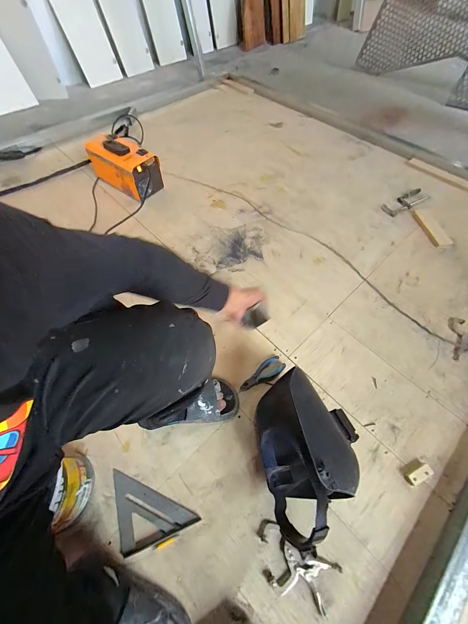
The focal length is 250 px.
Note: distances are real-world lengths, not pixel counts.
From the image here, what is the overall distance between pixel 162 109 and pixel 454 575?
232.2cm

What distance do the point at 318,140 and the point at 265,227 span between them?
0.713m

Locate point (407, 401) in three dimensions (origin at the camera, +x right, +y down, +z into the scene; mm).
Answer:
(505, 260, 716)

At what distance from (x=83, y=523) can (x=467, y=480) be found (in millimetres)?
940

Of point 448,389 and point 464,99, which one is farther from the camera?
point 464,99

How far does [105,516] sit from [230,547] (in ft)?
0.993

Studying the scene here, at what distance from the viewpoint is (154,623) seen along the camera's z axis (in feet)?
1.515

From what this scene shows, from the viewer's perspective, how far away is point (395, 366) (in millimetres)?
770

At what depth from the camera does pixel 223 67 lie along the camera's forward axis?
80.40 inches

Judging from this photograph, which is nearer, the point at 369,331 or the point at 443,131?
the point at 369,331

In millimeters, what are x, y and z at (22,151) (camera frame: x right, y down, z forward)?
(-1101, -836, 1282)

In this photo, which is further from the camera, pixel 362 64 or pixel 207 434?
pixel 362 64

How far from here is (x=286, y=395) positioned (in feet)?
2.337

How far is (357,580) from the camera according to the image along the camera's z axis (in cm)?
53.2

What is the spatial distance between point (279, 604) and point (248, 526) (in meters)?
0.141

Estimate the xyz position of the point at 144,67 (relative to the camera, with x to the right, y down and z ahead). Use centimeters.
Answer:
(-73.4, -201.8, 203.4)

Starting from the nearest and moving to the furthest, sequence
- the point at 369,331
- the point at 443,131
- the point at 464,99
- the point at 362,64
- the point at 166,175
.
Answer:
the point at 369,331, the point at 166,175, the point at 443,131, the point at 464,99, the point at 362,64

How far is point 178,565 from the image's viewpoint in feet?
1.765

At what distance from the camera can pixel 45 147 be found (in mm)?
1347

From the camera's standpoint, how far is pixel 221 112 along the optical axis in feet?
5.239

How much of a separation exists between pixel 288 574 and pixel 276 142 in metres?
1.784

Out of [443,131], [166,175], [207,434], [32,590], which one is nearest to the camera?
[32,590]

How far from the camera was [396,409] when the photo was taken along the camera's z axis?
708 mm
